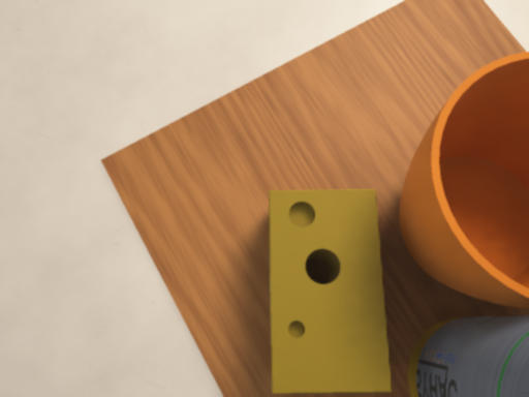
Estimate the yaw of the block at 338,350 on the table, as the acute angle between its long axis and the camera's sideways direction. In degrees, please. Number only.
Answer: 89
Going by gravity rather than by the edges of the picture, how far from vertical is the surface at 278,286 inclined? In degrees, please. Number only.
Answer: 90
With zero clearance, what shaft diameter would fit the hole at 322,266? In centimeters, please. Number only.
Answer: 1.8
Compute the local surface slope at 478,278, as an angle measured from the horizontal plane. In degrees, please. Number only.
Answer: 88
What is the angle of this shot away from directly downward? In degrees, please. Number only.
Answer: 15
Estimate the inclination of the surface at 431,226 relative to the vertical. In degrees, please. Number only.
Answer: 3
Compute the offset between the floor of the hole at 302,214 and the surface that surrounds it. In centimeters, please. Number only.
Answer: 0.5
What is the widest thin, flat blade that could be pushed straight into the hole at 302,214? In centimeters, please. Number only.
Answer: 1.4
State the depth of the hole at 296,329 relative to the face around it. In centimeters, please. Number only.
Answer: 0.4
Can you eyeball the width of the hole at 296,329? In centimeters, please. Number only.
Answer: 0.8
